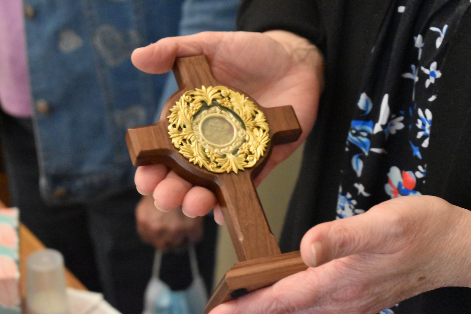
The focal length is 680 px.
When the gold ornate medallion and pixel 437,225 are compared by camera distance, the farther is the gold ornate medallion.
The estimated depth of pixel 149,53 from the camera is 44.4 centimetres.
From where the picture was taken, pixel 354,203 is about 47.8 centimetres away.
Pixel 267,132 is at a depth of 47.1 centimetres.
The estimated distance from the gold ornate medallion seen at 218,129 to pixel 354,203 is 10.9 centimetres.
